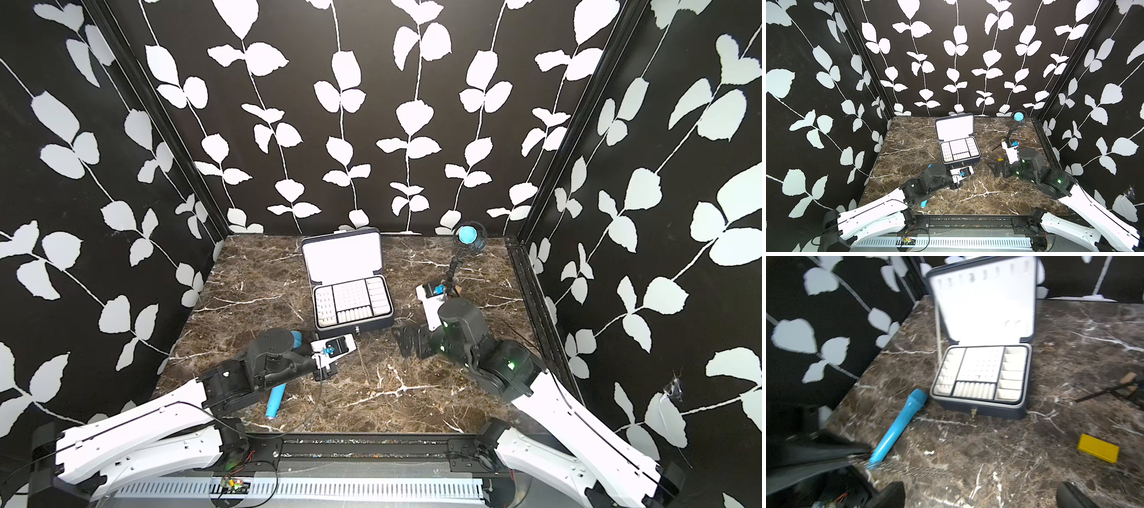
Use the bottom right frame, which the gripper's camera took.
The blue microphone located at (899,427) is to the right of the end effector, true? Nope
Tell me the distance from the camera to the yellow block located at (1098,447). ~29 centimetres
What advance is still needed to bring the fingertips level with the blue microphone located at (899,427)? ~29 centimetres
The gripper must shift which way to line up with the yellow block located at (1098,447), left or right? Right
